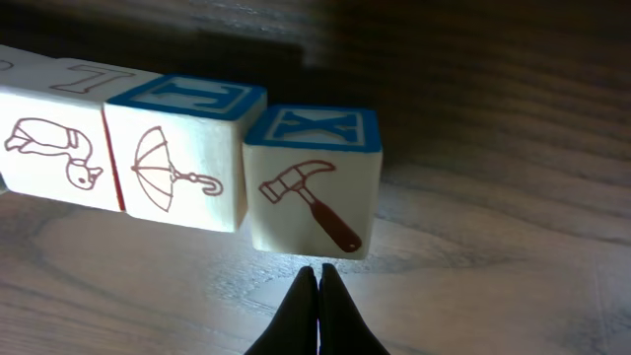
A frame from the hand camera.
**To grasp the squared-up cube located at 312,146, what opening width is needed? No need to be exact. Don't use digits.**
three centimetres

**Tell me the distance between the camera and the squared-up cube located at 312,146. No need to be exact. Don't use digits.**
seven centimetres

